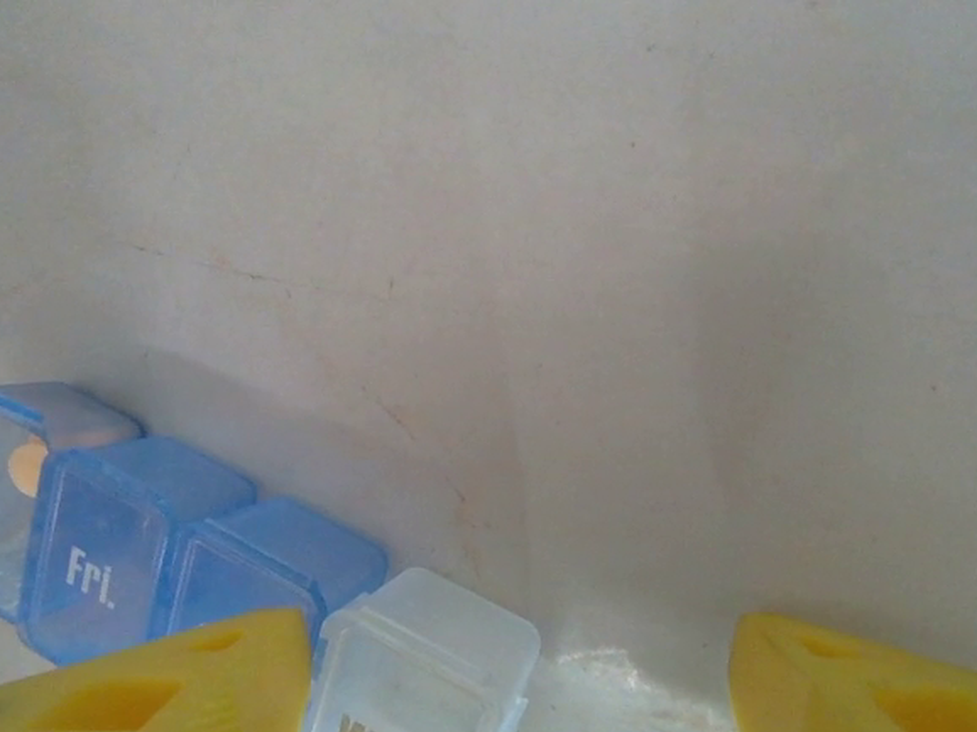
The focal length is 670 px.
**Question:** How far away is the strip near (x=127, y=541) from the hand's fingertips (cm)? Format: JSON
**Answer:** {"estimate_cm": 6.3}

